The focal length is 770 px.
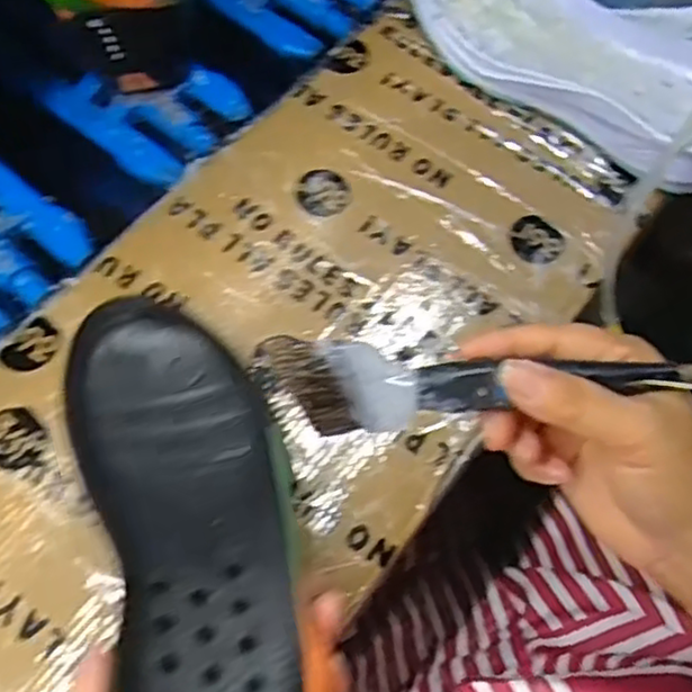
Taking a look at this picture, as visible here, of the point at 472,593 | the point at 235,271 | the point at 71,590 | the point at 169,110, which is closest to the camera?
the point at 71,590

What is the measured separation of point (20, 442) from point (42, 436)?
1.1 cm

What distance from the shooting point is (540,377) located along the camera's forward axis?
0.895 feet

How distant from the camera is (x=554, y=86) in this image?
1.509ft

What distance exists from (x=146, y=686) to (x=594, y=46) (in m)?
0.429

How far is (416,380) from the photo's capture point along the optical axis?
0.943 ft

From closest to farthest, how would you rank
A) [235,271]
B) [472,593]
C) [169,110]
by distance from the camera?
[235,271], [169,110], [472,593]

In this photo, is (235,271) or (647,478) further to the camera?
(235,271)

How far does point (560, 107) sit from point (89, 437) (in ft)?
1.082

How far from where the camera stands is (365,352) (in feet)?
0.955

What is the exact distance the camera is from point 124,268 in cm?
45.9

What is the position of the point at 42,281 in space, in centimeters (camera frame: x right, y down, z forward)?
(-18.5, -4.2, 50.3)

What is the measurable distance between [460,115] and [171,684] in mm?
353

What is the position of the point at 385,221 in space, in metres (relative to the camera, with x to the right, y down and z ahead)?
(0.024, -0.076, 0.464)

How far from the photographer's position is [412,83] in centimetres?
49.4

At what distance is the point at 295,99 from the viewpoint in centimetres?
49.4

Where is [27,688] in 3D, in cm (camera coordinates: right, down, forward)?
(-14.1, 15.2, 39.0)

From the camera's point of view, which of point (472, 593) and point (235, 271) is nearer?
point (235, 271)

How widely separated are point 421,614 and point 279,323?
0.272 meters

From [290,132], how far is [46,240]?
17.2 cm

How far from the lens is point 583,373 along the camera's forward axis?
0.920ft

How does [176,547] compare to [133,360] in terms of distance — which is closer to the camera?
[176,547]

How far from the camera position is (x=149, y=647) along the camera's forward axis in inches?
12.83
